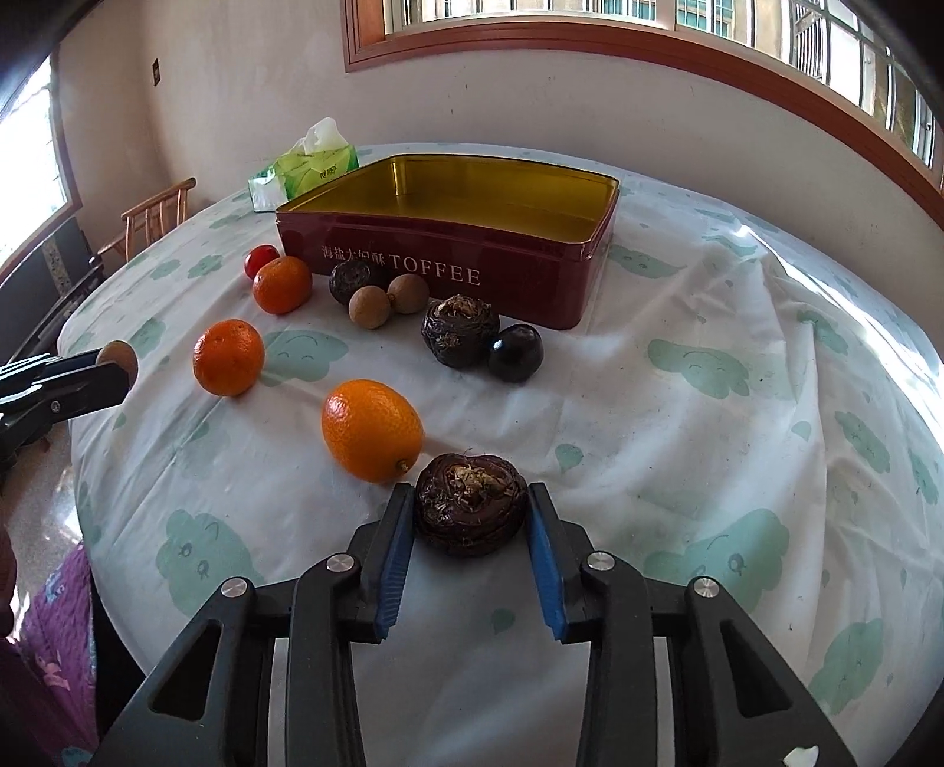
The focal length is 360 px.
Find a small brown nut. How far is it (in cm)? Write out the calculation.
Position in the image: (369, 307)
Edge pixels: (349, 316), (388, 299)
Apparent span = sqrt((388 - 349)**2 + (316 - 299)**2) = 43 px
True span ~ 2.3 cm
Depth = focal length * true span / apparent span = 360 * 2.3 / 43 = 19.3 cm
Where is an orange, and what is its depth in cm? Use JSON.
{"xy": [371, 429], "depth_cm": 11.7}
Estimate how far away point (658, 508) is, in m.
0.122
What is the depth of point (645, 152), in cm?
50.0
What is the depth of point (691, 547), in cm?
11.1
